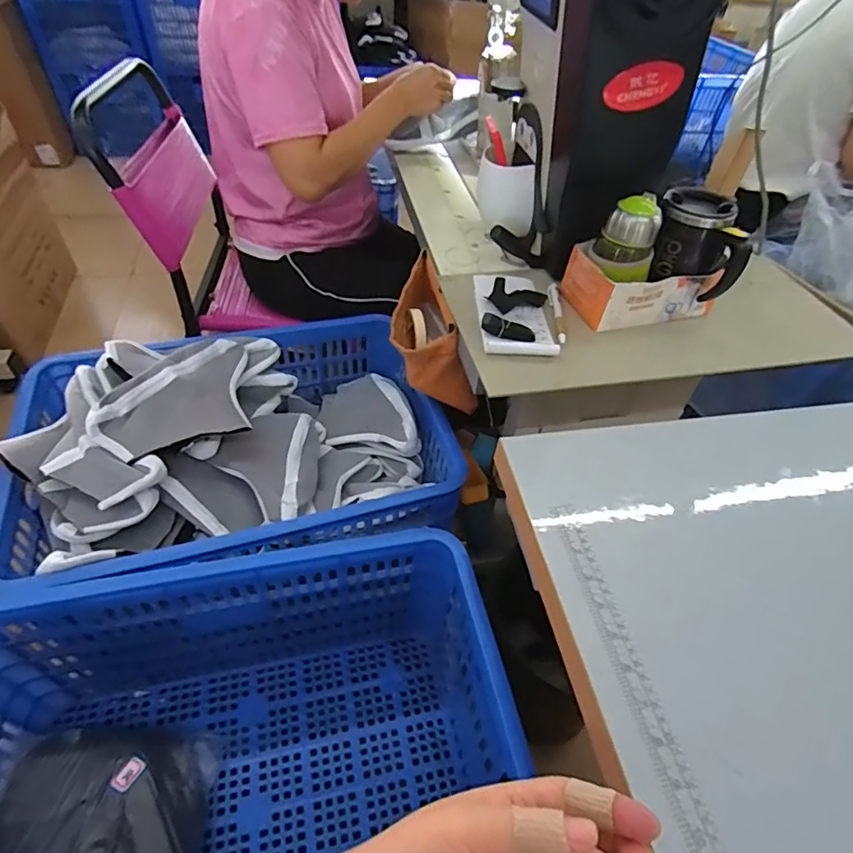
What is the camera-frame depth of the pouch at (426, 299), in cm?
78.2
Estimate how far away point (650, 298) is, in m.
0.662
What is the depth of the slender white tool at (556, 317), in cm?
68.5
